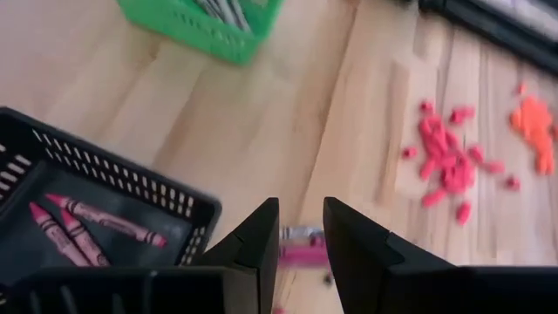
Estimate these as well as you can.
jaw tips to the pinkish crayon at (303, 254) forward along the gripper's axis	10.3 cm
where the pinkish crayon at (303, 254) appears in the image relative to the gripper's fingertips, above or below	below
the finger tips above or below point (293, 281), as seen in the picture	above
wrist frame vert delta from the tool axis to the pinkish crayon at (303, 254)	10.7 cm down
